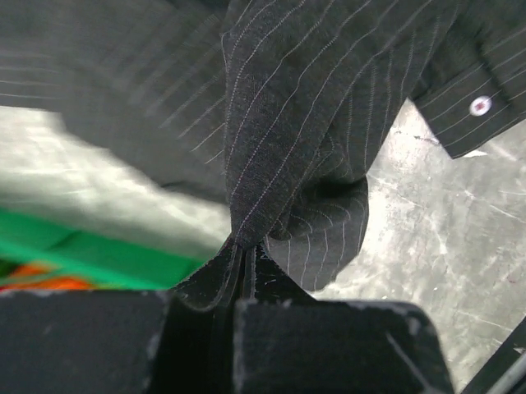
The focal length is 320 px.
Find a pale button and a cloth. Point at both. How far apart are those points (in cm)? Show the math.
Pale button: pixel (479, 106), depth ~ 21.3 cm
Cloth: pixel (313, 99), depth ~ 16.4 cm
Gap in the image plane ~ 12.0 cm
Depth gap = 21.3 - 16.4 = 4.9 cm
Total distance = sqrt(gap in the image plane**2 + depth gap**2) = sqrt(12.0**2 + 4.9**2) = 13.0 cm
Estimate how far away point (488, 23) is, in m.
0.19
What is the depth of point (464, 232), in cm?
25.8
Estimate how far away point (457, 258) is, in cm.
26.9
